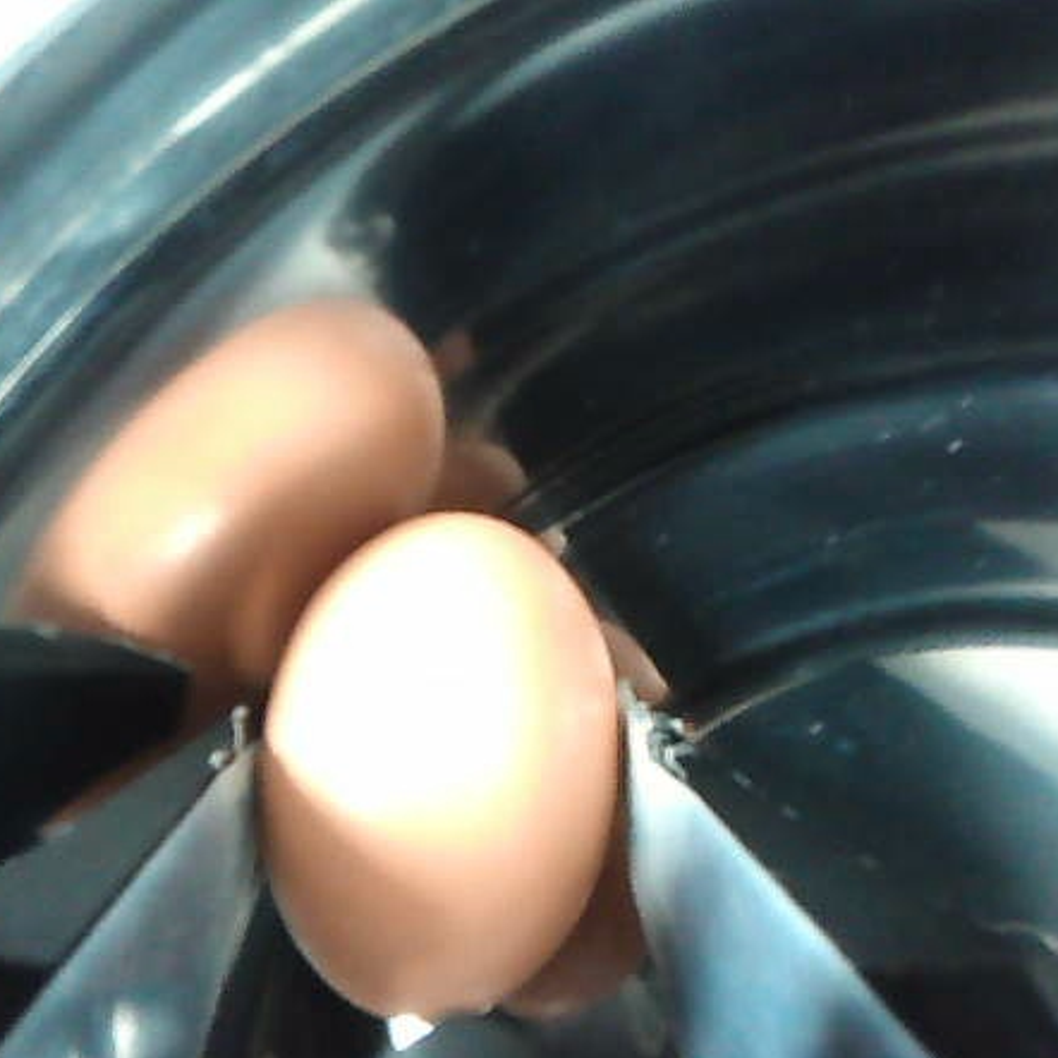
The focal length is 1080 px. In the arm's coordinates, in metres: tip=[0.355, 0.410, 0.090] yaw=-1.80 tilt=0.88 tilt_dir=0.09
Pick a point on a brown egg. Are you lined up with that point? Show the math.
Brown egg: at (439, 755)
Spot straight below the gripper: (454, 789)
Offset right in the image ≈ 0.006 m
Offset up in the image ≈ -0.002 m
Image right, in the arm's axes = (cos(yaw), sin(yaw)) = (cos(-1.80), sin(-1.80)) = (-0.227, -0.974)
Image up, in the arm's axes = (-sin(yaw), cos(yaw)) = (0.974, -0.227)
Move = offset right × image right + offset up × image up = 0.006 × (-0.227, -0.974) + (-0.002) × (0.974, -0.227) = (-0.003, -0.005) m
Goal = tip + move = (0.355, 0.410) + (-0.003, -0.005) = (0.352, 0.405) m
Distance to move = √((-0.003)² + (-0.005)²) = 0.006 m
Lined up (within 0.02 m)? 0.006 < 0.02, so yes
